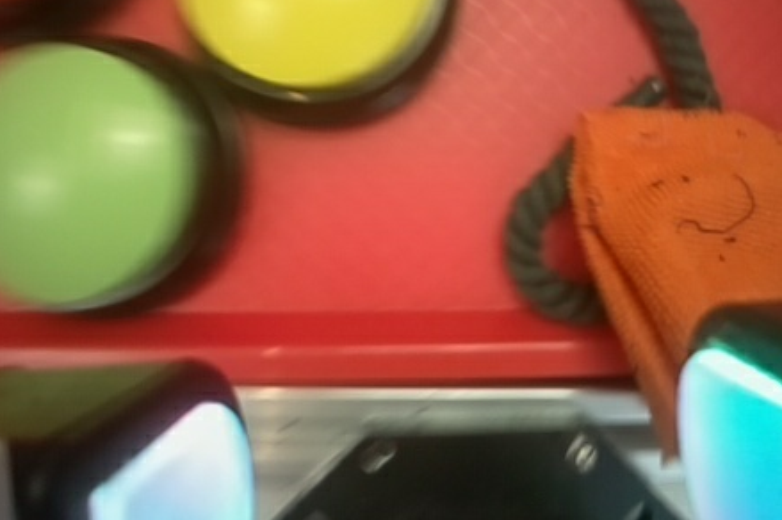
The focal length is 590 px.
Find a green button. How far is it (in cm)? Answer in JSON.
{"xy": [68, 146], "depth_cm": 15.2}
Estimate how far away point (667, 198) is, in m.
0.166
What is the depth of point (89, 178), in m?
0.152
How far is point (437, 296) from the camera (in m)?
0.191
